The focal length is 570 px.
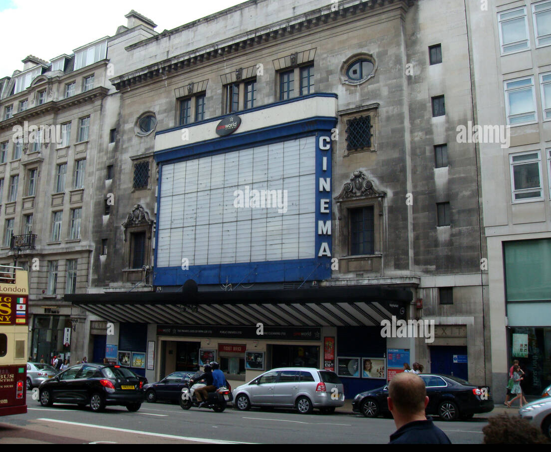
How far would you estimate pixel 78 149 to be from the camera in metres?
40.9

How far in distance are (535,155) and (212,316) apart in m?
17.0

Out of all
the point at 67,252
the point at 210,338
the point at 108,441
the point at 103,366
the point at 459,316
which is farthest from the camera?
the point at 67,252

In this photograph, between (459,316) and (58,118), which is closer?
(459,316)

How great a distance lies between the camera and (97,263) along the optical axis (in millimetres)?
37282

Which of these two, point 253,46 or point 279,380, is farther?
point 253,46

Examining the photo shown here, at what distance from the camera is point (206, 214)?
31.9 metres

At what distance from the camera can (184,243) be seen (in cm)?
3250

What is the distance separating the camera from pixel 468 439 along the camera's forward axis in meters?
12.0

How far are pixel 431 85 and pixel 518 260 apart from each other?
28.7ft

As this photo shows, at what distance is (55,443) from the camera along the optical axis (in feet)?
34.6

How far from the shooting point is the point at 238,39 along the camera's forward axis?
32.0 metres

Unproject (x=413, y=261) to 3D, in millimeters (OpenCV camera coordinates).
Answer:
(6041, 1562, 25300)

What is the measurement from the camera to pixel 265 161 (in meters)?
29.9

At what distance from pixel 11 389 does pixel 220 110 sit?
2264cm

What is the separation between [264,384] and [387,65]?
15682mm

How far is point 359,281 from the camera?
84.9ft

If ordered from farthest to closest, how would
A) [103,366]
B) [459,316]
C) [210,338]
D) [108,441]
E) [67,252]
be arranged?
1. [67,252]
2. [210,338]
3. [459,316]
4. [103,366]
5. [108,441]

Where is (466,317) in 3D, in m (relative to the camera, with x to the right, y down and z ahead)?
(7.76, 3.72, 23.56)

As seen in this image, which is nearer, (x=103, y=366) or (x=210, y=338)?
(x=103, y=366)

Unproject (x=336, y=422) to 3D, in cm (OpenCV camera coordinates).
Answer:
(175, 568, 1663)

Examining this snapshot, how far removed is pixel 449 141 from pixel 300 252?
27.9 feet

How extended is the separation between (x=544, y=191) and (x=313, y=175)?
10.2 m
